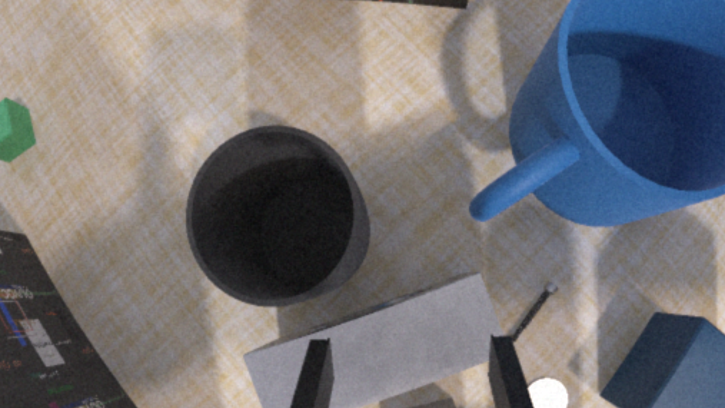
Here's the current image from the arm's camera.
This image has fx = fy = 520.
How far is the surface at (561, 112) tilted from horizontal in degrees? 90°.
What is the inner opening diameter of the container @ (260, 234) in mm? 52 millimetres.
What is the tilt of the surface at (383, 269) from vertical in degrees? 90°.
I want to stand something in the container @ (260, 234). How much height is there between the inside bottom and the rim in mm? 72 millimetres.
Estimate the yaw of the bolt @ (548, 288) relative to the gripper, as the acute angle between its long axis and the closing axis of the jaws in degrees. 51°.
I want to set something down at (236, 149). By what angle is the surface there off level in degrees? 89°.
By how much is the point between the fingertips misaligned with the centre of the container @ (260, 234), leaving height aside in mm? 60 millimetres.
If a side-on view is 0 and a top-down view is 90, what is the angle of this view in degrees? 81°.
